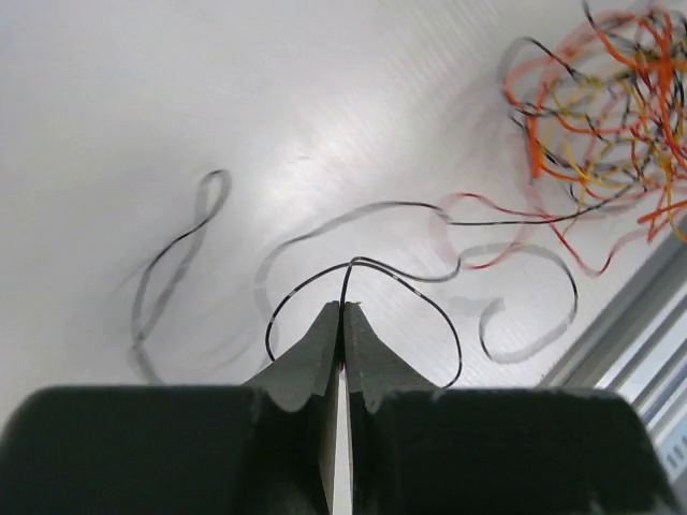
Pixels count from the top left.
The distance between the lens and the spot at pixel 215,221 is 24 centimetres.
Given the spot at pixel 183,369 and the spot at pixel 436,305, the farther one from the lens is the spot at pixel 436,305.
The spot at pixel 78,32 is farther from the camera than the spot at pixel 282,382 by 13 centimetres.
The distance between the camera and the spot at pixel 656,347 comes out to 34 centimetres.
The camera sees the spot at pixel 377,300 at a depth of 27 centimetres.
